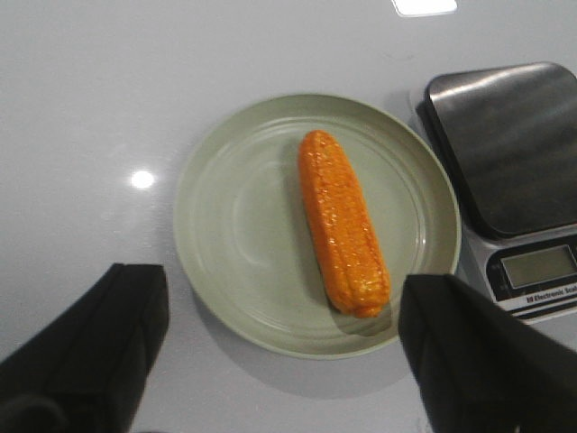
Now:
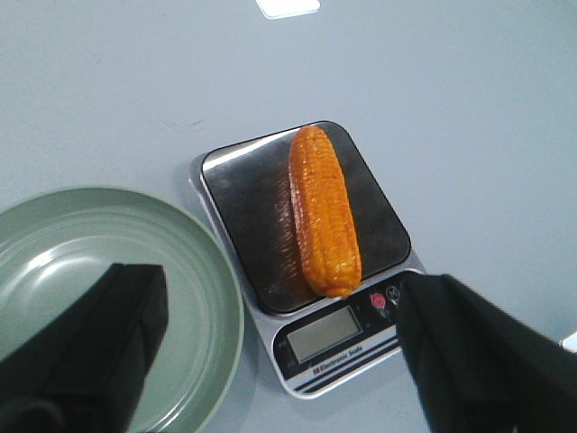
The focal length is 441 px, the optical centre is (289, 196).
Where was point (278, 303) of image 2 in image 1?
[498, 225]
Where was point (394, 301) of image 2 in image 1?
out of view
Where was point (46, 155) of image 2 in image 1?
[278, 67]
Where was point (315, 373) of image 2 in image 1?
[528, 302]
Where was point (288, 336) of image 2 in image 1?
[503, 260]
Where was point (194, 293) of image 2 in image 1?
[406, 206]
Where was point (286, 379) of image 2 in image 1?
[498, 300]
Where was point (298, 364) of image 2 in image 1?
[512, 289]
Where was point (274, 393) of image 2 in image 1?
hidden
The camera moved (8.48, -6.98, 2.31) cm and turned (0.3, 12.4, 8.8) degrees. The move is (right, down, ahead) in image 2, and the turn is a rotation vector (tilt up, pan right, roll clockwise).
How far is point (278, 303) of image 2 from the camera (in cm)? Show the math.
Match in image 1: (498, 225)
Lens distortion: small
Corrected for the turn = (498, 225) rotated by (-0.3, -12.4, -8.8) degrees = (393, 202)
Parallax in x = 393 - 278 = 115 px
Pixels from centre = 393 - 289 = 104 px
Depth = (focal length * move right - pixels from centre * move ahead) / parallax = (441 * 8.48 - 104 * 2.31) / 115 = (3739.68 - 240.24) / 115 = 3499.44 / 115 = 30.4 cm
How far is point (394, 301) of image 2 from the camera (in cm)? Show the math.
Match in image 1: out of view, so can't triangulate
Depth: about 34.3 cm
